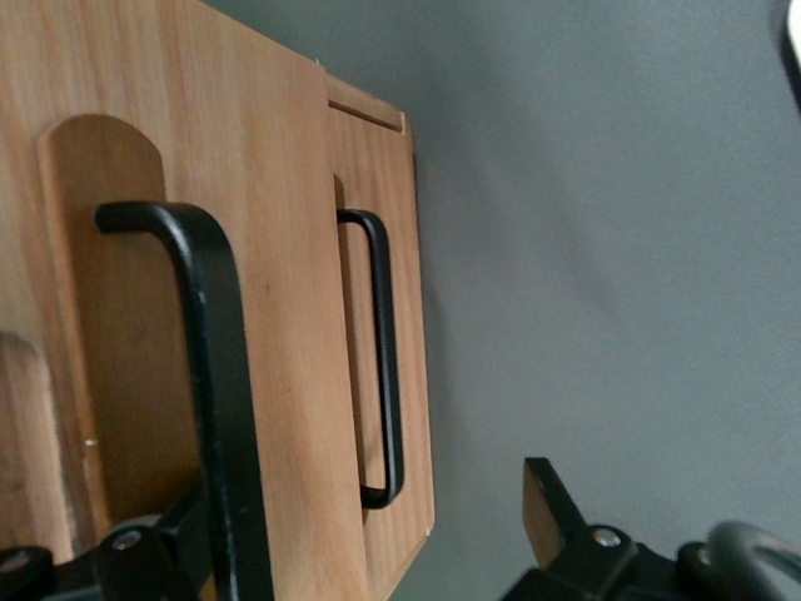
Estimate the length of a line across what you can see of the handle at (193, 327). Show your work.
Physical size ≈ 10.0 cm
Endpoints: (152, 202), (270, 559)
Size in the image = √((270 − 152)² + (559 − 202)²) = 376 px
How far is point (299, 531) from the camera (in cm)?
19.5
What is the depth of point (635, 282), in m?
0.32
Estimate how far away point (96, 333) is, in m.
0.13
